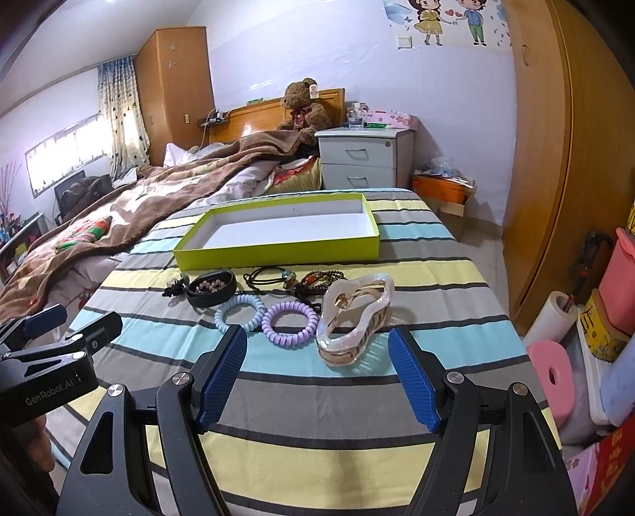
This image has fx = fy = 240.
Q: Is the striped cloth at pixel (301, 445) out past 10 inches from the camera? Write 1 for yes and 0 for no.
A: 0
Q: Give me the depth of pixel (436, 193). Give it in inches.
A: About 44.5 inches from the camera.
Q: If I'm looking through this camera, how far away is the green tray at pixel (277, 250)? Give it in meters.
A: About 0.290 meters.
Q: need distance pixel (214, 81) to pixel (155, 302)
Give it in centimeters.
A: Just about 253.4 centimeters.
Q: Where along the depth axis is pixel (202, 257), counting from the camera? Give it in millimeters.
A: 300 millimeters or so.
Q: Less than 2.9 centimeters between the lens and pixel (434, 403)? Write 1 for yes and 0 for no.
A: 0
